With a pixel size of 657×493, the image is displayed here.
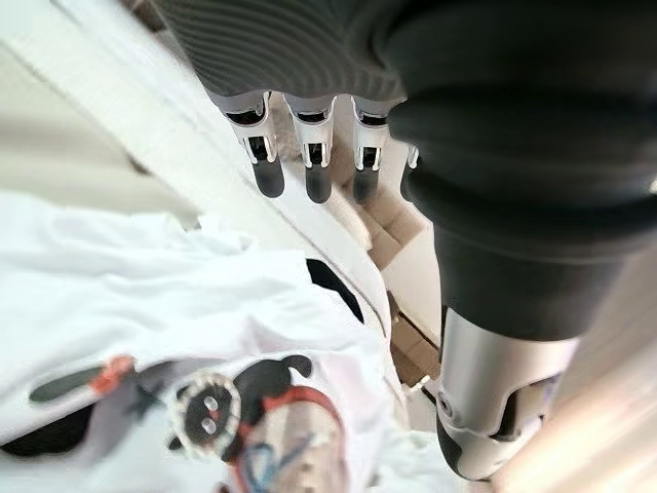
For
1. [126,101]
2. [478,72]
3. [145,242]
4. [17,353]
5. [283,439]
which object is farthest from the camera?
[126,101]

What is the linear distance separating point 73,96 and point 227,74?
50.1 cm

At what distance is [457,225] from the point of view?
0.175ft

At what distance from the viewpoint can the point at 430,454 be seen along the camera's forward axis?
29.5 centimetres

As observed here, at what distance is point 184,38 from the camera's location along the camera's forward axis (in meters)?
0.066

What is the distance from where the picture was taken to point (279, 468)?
14.8 cm

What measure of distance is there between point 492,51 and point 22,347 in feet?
0.571

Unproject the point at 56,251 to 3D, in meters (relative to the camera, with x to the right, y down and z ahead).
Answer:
(-0.146, -0.007, 0.168)

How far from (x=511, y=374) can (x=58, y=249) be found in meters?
0.211

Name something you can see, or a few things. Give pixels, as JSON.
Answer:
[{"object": "white shirt", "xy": [155, 298]}]

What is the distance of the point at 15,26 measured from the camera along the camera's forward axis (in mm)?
419

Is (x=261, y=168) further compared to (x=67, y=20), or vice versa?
(x=67, y=20)

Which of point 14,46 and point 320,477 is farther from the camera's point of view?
point 14,46

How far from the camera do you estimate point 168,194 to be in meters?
0.433

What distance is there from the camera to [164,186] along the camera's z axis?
441mm

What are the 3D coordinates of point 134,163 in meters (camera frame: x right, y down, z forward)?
(-0.262, -0.133, 0.421)

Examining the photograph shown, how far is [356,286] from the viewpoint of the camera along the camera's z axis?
96.7 centimetres
